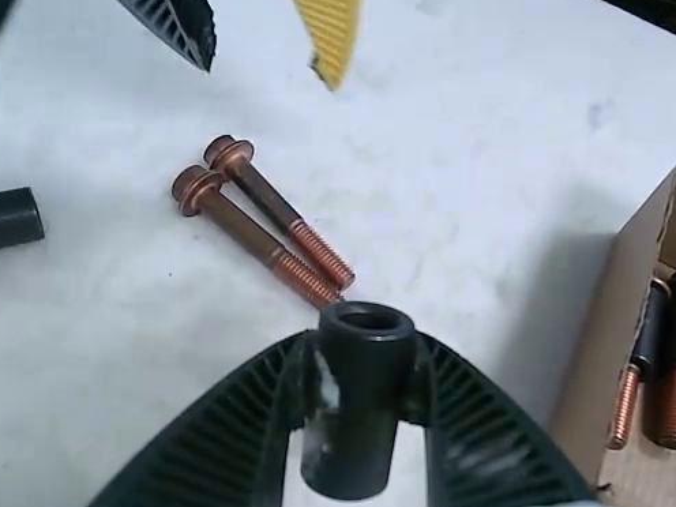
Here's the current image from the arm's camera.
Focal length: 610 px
pixel column 241, row 0 distance to camera (millimeters): 320
the upright black sleeve @ column 356, row 405 z-depth (millimeters): 122
depth of the cardboard box @ column 648, row 246 (millimeters): 209
depth at pixel column 196, row 216 (millimeters): 233
more distant: pixel column 316, row 191 or pixel column 469, row 415: pixel column 316, row 191
pixel column 285, row 169 depth from viewpoint (millimeters): 255
